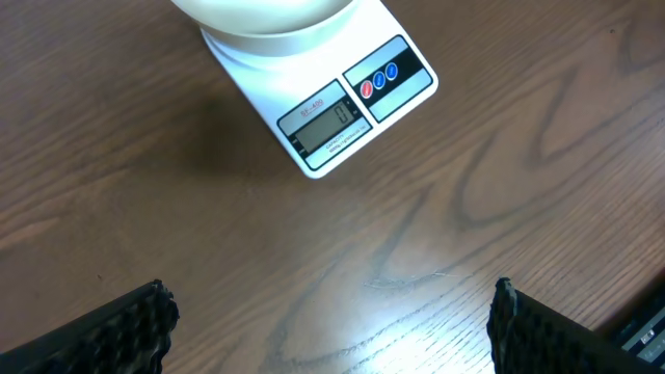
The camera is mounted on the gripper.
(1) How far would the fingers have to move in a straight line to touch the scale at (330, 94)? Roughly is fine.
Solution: Roughly 23 centimetres.
